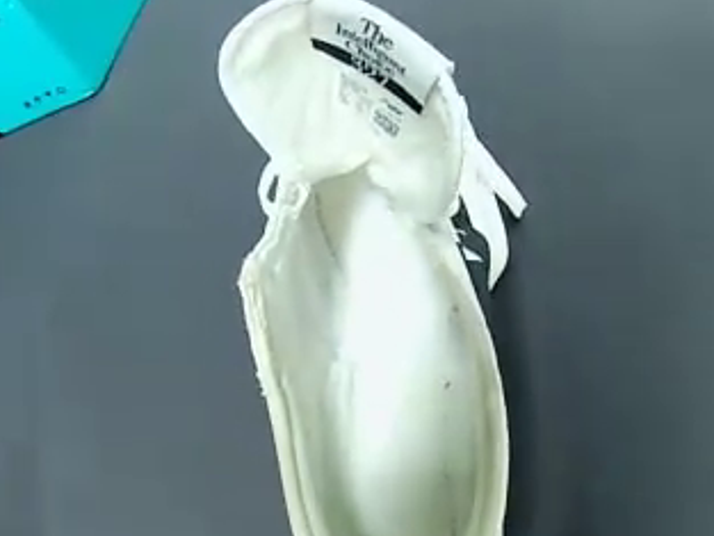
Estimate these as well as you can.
(1) What is the distance between the camera and the spot at pixel x=573, y=167? Tell me briefly.
Solution: Estimated at 0.263 meters.
(2) What is the distance between the camera and the spot at pixel x=562, y=240? Tell me briefly.
Solution: Estimated at 0.247 meters.
(3) What is the distance between the camera and the spot at pixel x=626, y=224? Tell me briefly.
Solution: Estimated at 0.245 meters.
(4) What is the distance between the camera and the spot at pixel x=83, y=185? Tell me briefly.
Solution: Estimated at 0.319 meters.
(5) What is the distance between the camera and the spot at pixel x=215, y=528? Tell me briefly.
Solution: Estimated at 0.219 meters.
(6) What is the distance between the camera and the spot at pixel x=648, y=181? Tell me briefly.
Solution: Estimated at 0.254 meters.
